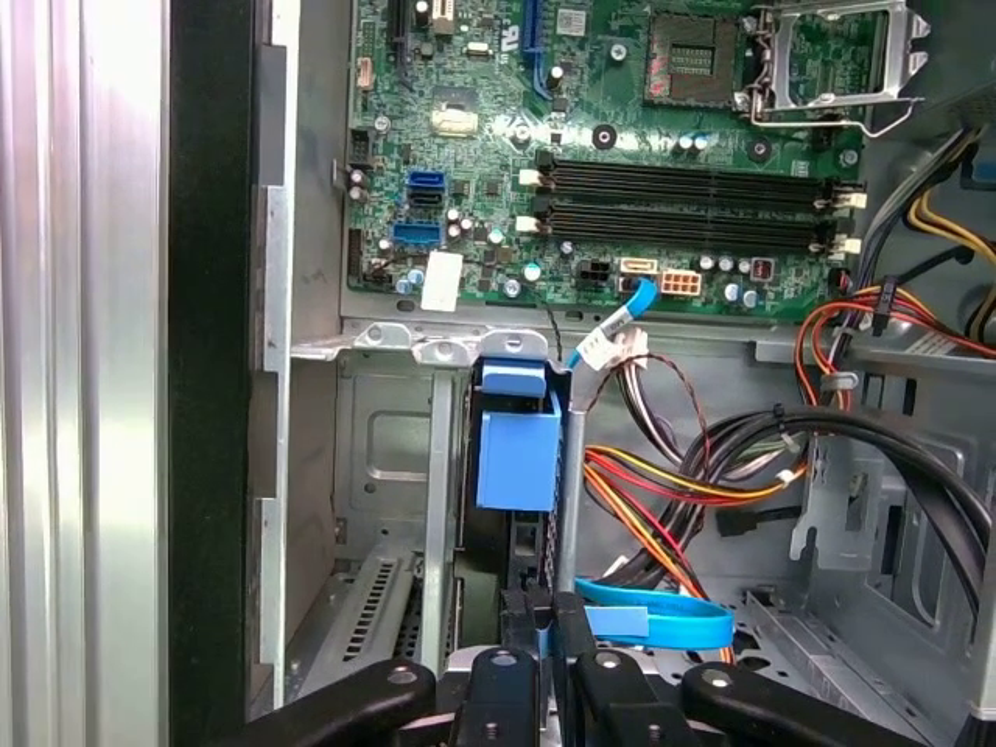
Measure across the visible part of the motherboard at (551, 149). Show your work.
True size ≈ 24.2 cm
Endpoints: (350, 140), (859, 165)
Apparent size = sqrt((859 - 350)^2 + (165 - 140)^2) = 510 px
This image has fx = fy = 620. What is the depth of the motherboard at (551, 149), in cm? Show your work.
Depth = focal length * true size / apparent size = 620 * 24.2 / 510 = 29.4 cm
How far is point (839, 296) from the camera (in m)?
0.296
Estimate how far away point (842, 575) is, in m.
0.291
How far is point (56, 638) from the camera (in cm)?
33.3
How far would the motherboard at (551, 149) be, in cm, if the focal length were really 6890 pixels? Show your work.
Depth = focal length * true size / apparent size = 6890 * 24.2 / 510 = 326.9 cm
